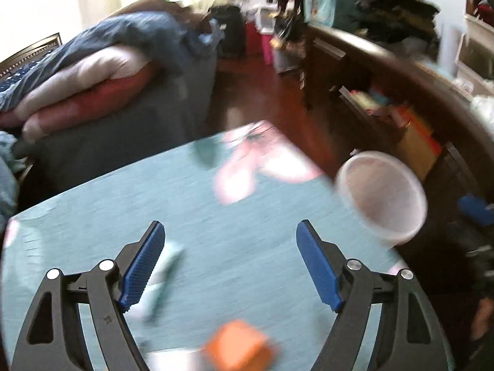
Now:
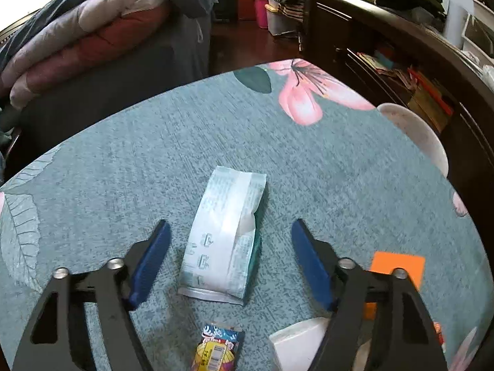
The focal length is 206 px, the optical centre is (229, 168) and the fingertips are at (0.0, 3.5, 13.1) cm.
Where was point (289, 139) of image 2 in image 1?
[213, 215]
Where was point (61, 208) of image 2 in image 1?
[59, 244]
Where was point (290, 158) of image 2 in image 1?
[208, 232]
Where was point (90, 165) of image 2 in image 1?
[80, 217]
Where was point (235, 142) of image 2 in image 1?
[173, 216]
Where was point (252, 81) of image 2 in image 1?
[205, 154]
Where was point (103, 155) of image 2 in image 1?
[88, 212]
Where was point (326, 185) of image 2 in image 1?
[229, 258]
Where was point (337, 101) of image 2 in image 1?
[275, 174]
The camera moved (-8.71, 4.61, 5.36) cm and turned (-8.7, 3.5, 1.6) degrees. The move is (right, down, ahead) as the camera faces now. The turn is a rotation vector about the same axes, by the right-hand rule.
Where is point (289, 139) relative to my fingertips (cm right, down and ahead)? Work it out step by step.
Match in image 1: (213, 215)
Lens distortion: small
With the camera's turn undone = (213, 215) rotated by (8.7, -3.5, -1.6) degrees = (202, 184)
Disparity in x = 202 - 289 = -87 px
Pixels from centre = 202 - 229 = -27 px
Depth = (focal length × move right - pixels from centre × move ahead) / disparity = (206 × (-8.71) - (-27) × 5.36) / (-87) = (-1794.26 - (-144.72)) / (-87) = -1649.54 / (-87) = 19.0 cm
Right of the camera ≈ 5.7 cm
Down from the camera ≈ -2.7 cm
From the fingertips = (right, down, depth) - fingertips = (5.7, -2.7, 19.0) - (0.0, 3.5, 13.1) = (5.7, -6.2, 5.9) cm
Between the fingers? no
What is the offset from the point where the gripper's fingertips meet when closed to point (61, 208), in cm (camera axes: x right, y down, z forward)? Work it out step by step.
Match in image 1: (59, 244)
Lens distortion: too large to triangulate
Depth by eye ≈ 14.8 cm
Right of the camera ≈ -16.4 cm
Down from the camera ≈ 3.9 cm
From the fingertips = (right, down, depth) - fingertips = (-16.4, 3.9, 14.8) - (0.0, 3.5, 13.1) = (-16.4, 0.4, 1.7) cm
Between the fingers? no
